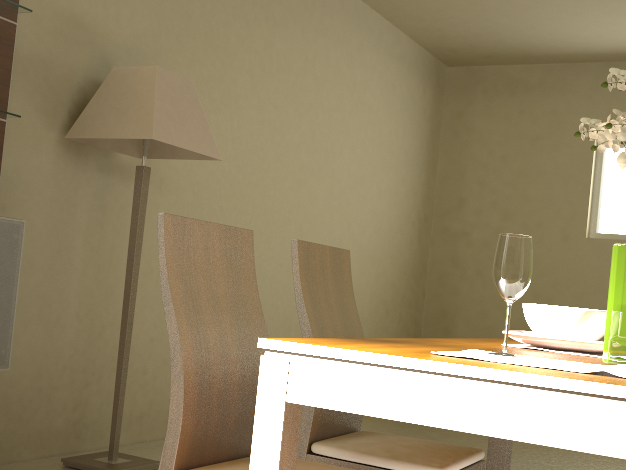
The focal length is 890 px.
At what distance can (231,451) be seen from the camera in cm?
205

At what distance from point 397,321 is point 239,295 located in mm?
5319

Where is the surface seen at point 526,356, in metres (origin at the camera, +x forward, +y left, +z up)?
(1.73, -0.42, -0.24)

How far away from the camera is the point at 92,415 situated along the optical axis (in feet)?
14.1

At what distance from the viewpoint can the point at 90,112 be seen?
13.0ft

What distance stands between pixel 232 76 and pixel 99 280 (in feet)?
4.99

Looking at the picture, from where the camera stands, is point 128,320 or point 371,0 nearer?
point 128,320

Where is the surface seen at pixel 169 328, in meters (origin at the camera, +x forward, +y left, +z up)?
(1.91, 0.31, -0.20)

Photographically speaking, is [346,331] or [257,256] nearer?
[346,331]

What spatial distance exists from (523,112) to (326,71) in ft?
7.49

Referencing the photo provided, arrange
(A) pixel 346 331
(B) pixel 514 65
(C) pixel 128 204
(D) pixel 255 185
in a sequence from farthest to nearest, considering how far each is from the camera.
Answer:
(B) pixel 514 65
(D) pixel 255 185
(C) pixel 128 204
(A) pixel 346 331

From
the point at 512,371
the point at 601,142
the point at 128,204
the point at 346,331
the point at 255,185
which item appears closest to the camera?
the point at 512,371

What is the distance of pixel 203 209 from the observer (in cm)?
498

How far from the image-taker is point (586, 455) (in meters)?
5.57

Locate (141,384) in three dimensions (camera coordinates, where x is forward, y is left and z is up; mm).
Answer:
(4598, 885, -774)

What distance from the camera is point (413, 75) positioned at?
7.35m

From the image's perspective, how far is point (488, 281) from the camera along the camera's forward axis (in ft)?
24.9

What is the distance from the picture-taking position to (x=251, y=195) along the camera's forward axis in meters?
5.38

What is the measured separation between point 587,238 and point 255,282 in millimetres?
5525

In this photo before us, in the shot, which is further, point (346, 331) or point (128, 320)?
point (128, 320)

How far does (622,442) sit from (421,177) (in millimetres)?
6463

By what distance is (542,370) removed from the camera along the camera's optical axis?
1398 millimetres

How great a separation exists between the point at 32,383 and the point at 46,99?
4.11 feet
